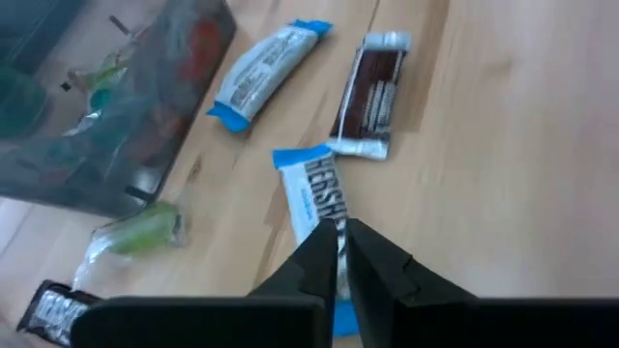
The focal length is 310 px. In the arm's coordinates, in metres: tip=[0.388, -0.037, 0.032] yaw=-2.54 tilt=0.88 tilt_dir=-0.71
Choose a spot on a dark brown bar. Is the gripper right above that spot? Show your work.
Dark brown bar: pixel (372, 106)
Spot straight below the gripper: (359, 257)
Gap right in the image ≈ 0.014 m
Gap up in the image ≈ 0.074 m
Image right, in the arm's axes = (cos(yaw), sin(yaw)) = (cos(-2.54), sin(-2.54)) = (-0.824, -0.566)
Image up, in the arm's axes = (-sin(yaw), cos(yaw)) = (0.566, -0.824)
Move = gap right × image right + gap up × image up = 0.014 × (-0.824, -0.566) + 0.074 × (0.566, -0.824) = (0.030, -0.069) m
Target = tip + move = (0.388, -0.037) + (0.030, -0.069) = (0.418, -0.106) m
Length of the move = √(0.030² + (-0.069)²) = 0.075 m
Lined up (within 0.02 m)? 0.075 ≥ 0.02, so no
